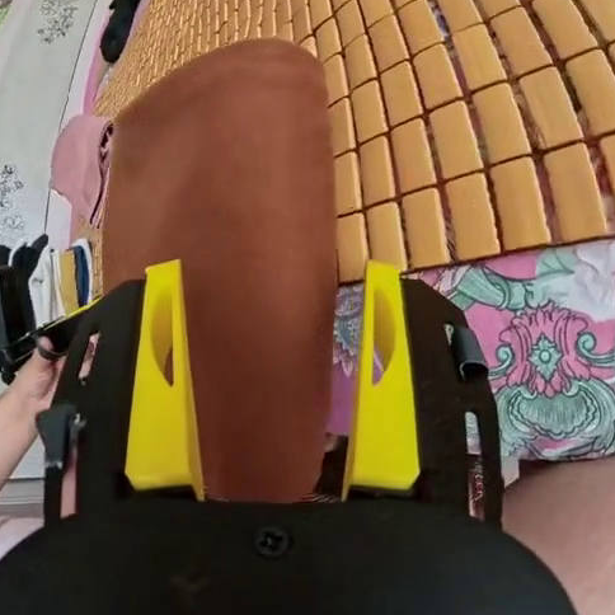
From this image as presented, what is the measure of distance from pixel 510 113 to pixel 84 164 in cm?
78.4

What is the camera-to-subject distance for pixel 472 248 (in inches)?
5.74

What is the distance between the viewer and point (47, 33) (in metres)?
0.93

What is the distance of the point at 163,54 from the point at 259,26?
32.5 centimetres

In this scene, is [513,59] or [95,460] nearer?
[95,460]

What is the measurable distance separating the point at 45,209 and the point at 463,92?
1372 millimetres

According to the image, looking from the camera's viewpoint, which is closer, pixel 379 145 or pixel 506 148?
pixel 506 148

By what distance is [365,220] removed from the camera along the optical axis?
0.19m

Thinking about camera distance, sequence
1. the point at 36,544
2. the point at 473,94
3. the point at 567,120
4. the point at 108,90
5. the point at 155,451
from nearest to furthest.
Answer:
the point at 36,544, the point at 155,451, the point at 567,120, the point at 473,94, the point at 108,90

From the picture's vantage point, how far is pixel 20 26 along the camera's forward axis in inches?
33.55

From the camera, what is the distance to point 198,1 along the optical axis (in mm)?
390

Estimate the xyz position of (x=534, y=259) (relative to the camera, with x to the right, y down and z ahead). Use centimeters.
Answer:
(9.4, -1.7, 13.0)

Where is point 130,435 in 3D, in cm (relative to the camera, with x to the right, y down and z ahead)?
(-3.6, 2.7, 6.6)

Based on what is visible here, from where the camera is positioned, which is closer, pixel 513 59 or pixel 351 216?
pixel 513 59

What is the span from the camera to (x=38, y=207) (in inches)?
39.83

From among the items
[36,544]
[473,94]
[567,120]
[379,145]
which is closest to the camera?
[36,544]

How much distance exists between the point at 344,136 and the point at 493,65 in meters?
0.09

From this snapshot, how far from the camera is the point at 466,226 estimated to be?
147mm

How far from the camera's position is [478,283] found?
14.8 cm

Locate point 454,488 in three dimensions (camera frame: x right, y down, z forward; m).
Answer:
(0.029, 0.036, 0.063)

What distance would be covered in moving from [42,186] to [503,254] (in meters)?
1.42

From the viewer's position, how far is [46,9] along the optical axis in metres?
0.91

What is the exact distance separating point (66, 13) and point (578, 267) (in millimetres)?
1889
